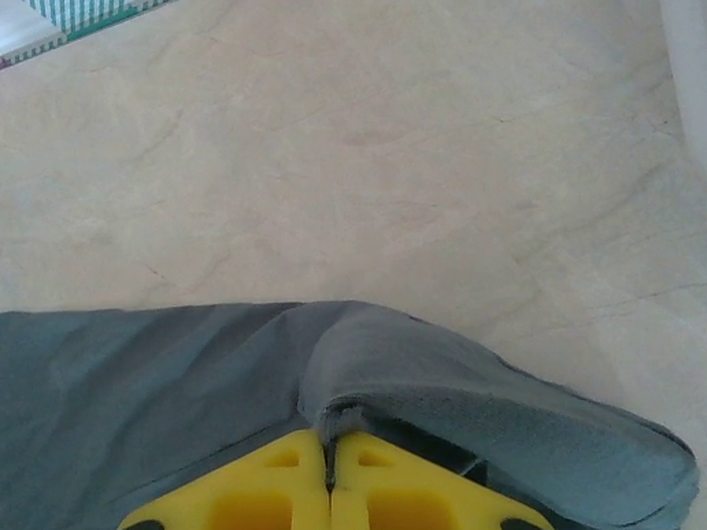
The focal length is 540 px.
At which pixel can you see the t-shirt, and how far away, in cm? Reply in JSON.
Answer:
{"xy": [122, 395], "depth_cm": 37.7}

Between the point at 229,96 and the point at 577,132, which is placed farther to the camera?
the point at 229,96

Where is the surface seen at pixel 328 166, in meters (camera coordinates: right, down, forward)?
(-0.018, -0.070, 0.381)

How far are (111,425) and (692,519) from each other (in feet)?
1.151

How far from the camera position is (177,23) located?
46.9 cm

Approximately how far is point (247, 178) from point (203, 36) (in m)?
0.150

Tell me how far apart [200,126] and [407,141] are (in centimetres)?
17.6

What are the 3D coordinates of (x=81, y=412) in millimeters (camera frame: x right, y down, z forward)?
(-201, 110, 386)

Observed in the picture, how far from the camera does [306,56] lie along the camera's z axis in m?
0.411

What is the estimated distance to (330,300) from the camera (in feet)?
1.170

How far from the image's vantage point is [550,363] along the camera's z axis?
0.305 m

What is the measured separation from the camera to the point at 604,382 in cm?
29.4

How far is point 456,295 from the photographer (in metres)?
0.331

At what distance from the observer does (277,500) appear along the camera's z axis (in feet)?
0.235

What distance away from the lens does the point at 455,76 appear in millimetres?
365

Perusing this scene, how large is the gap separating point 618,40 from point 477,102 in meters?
0.089

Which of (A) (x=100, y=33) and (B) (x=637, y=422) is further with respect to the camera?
(A) (x=100, y=33)

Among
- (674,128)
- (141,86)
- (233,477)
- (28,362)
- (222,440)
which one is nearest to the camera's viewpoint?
(233,477)
